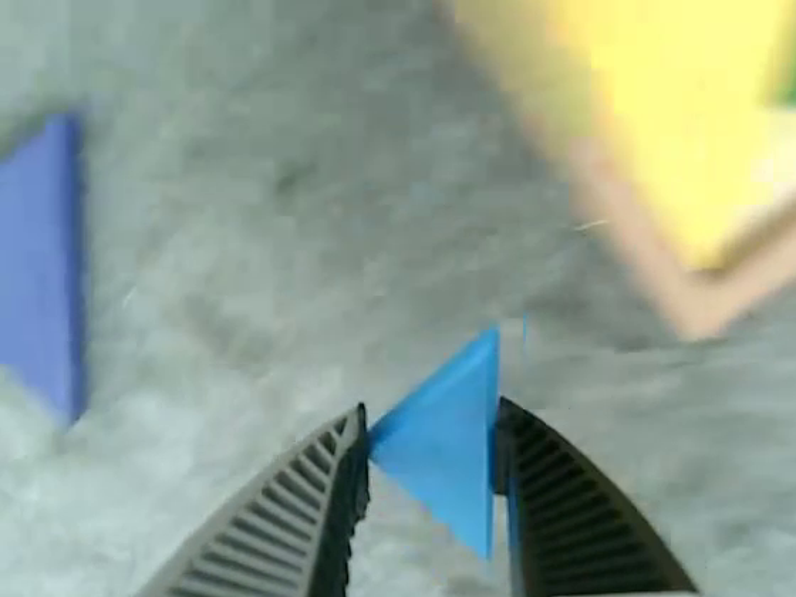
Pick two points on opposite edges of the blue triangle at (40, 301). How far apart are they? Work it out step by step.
Real size ≈ 5.6 cm
Edges: (37, 136), (43, 397)
Size in the image = √((43 - 37)² + (397 - 136)²) = 261 px
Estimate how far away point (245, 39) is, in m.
0.121
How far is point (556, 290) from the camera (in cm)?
14.5
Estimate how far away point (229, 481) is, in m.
0.164
